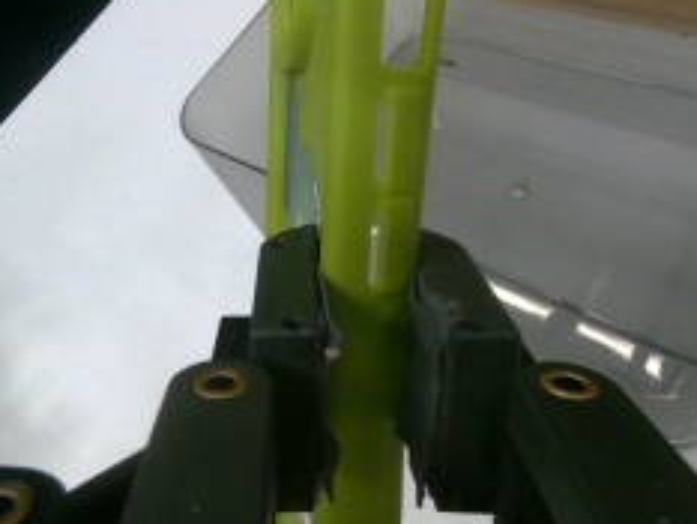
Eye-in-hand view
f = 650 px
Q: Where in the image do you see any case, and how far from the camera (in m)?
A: <363, 100>, 0.08 m
